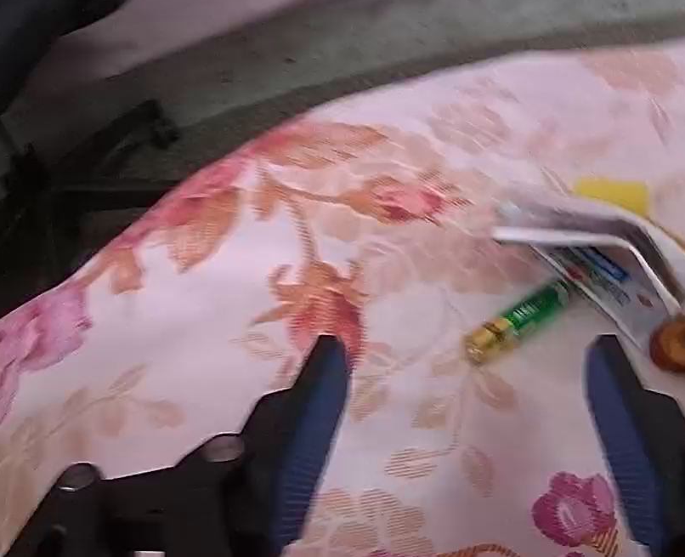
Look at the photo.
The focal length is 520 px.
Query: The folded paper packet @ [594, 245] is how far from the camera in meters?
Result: 0.141 meters
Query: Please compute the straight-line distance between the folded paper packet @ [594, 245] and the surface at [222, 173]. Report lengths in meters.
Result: 0.138 meters
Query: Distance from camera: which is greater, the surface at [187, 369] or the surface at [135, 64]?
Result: the surface at [135, 64]
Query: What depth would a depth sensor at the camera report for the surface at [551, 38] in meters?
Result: 1.070 meters
